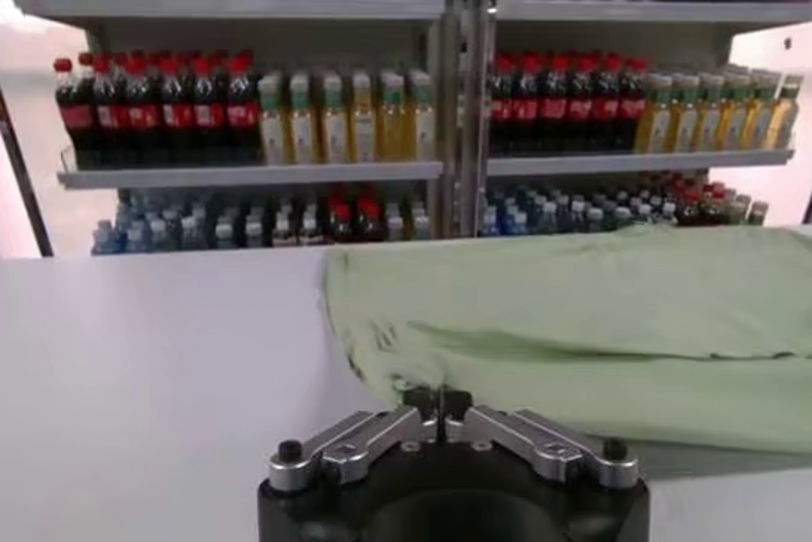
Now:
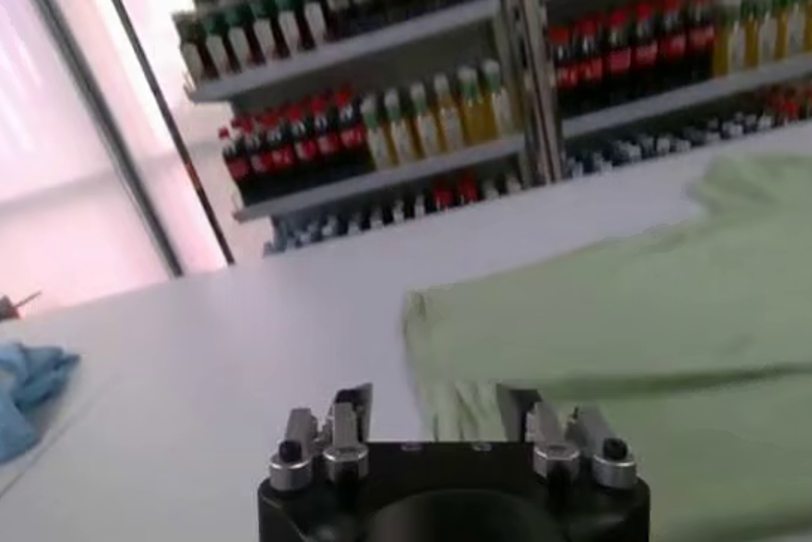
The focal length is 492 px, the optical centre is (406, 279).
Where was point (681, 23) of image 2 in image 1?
[618, 87]
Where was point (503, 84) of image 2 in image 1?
[430, 101]
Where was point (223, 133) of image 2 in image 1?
[63, 66]
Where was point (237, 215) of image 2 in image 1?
[64, 177]
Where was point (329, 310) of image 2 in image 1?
[137, 393]
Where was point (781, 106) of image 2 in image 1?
[682, 195]
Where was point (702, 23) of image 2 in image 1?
[636, 93]
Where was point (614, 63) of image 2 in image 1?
[549, 110]
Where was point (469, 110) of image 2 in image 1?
[387, 121]
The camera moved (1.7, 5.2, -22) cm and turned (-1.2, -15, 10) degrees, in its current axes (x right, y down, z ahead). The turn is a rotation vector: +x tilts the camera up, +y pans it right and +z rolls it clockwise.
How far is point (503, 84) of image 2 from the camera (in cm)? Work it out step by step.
Match in image 1: (430, 101)
Lens distortion: small
With the camera's turn undone = (430, 101) rotated by (1.2, 15, -10) degrees = (529, 69)
Parallax in x = 529 - 503 = 26 px
Pixels from centre = 529 - 406 = 123 px
Depth = (focal length · move right - pixels from centre · move ahead) / parallax = (492 · 1.7 - 123 · (-22)) / 26 = (836.4 - (-2706)) / 26 = 3542.4 / 26 = 136.2 cm
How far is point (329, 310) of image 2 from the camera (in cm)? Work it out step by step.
Match in image 1: (137, 393)
Lens distortion: small
With the camera's turn undone = (137, 393) rotated by (1.2, 15, -10) degrees = (307, 402)
Parallax in y = 402 - 310 = 92 px
Pixels from centre = 402 - 279 = 123 px
Depth = (focal length · move down - pixels from centre · move ahead) / parallax = (492 · 5.2 - 123 · (-22)) / 92 = (2558.4 - (-2706)) / 92 = 5264.4 / 92 = 57.2 cm
